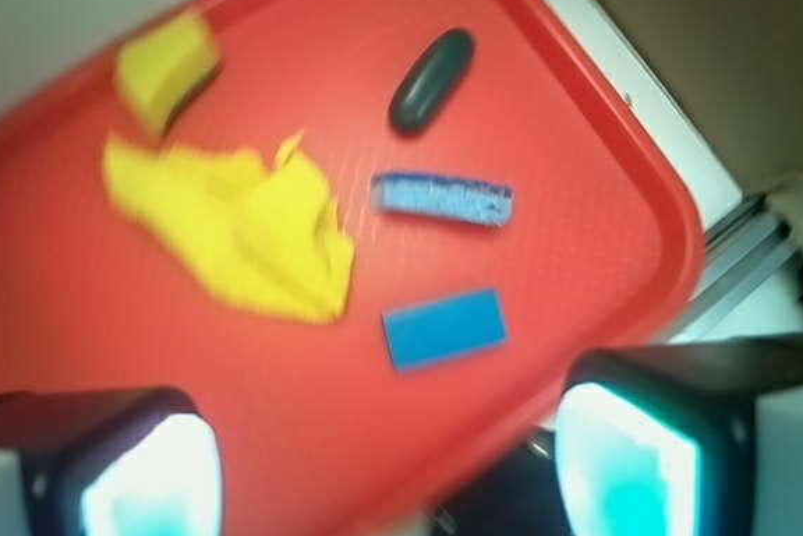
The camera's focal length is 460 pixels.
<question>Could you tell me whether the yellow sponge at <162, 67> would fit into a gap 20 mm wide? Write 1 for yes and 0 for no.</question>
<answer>0</answer>
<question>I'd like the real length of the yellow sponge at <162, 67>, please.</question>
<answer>63 mm</answer>
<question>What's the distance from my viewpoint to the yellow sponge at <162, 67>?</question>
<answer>251 mm</answer>
